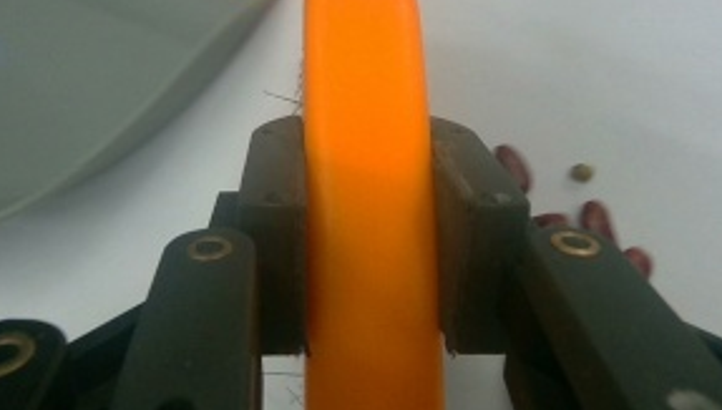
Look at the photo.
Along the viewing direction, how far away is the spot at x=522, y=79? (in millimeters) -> It's roughly 167mm from the lens.
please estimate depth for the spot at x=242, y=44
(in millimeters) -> 193mm or so.
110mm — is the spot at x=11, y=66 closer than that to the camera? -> No
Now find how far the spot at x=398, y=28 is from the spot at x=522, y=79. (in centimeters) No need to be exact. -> It's about 10cm.
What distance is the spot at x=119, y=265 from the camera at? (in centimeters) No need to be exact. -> Approximately 18cm.
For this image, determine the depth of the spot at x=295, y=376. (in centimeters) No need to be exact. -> 16cm from the camera.
